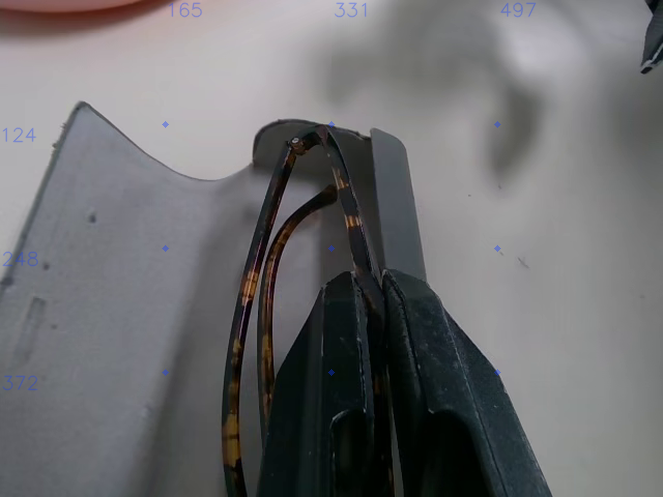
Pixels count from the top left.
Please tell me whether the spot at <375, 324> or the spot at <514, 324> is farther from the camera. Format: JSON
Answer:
{"result": "spot at <514, 324>"}
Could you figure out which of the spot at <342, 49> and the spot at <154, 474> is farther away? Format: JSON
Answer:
{"result": "spot at <342, 49>"}
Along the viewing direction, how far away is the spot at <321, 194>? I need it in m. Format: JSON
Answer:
{"result_m": 0.143}
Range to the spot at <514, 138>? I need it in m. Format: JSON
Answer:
{"result_m": 0.193}
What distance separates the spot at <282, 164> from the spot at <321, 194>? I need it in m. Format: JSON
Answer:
{"result_m": 0.018}
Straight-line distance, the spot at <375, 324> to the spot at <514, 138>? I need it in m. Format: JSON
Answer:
{"result_m": 0.154}
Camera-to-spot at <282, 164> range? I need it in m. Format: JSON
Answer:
{"result_m": 0.132}
